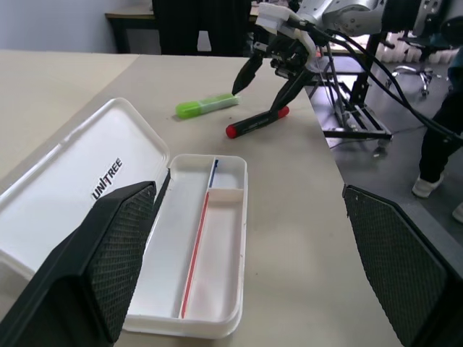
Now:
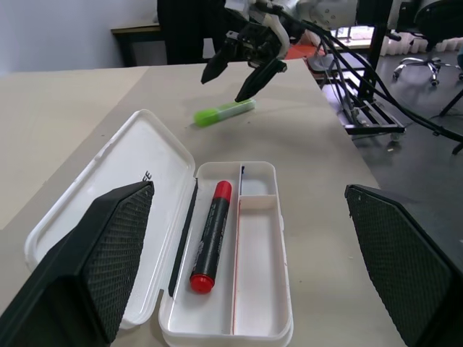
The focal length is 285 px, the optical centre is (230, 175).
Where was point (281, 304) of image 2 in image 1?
[233, 294]
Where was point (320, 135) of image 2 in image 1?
[297, 135]
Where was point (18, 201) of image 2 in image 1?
out of view
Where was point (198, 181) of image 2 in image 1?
[171, 172]
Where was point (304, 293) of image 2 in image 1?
[257, 285]
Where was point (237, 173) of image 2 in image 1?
[210, 166]
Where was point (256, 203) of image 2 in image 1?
[224, 196]
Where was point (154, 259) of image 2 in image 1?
hidden
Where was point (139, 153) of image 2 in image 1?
[111, 140]
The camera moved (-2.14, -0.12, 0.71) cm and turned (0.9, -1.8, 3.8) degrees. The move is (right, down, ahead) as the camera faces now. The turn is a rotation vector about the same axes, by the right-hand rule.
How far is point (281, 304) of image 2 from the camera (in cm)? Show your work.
In image 1: (233, 294)
Lens distortion: small
With the camera's turn undone = (233, 294) rotated by (-0.9, 1.8, -3.8) degrees = (250, 299)
Shift in x = 250 - 281 = -31 px
Pixels from centre = 250 - 230 = 20 px
Depth = (focal length * move right - pixels from centre * move ahead) / shift = (285 * (-2.14) - 20 * 0.71) / (-31) = (-609.9 - 14.2) / (-31) = -624.1 / (-31) = 20.1 cm
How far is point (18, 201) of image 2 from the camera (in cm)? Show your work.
In image 1: out of view, so can't triangulate
Depth ~ 33.0 cm
